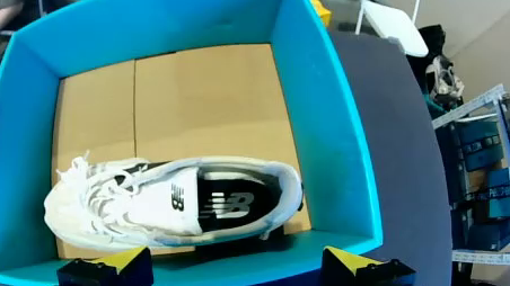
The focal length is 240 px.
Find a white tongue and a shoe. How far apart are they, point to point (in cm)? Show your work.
White tongue: pixel (165, 205), depth ≈ 18.1 cm
Shoe: pixel (194, 202), depth ≈ 17.6 cm
Difference in the image plane ≈ 2.5 cm
Depth difference = 18.1 - 17.6 = 0.5 cm
Distance = √(difference in the image plane² + depth difference²) = √(2.5² + 0.5²) = 2.5 cm
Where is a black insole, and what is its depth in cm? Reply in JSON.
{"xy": [229, 203], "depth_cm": 24.4}
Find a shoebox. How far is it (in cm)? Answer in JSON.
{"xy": [157, 23], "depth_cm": 25.6}
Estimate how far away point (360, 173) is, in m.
0.174
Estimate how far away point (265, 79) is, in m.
0.325
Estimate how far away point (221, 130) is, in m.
0.305
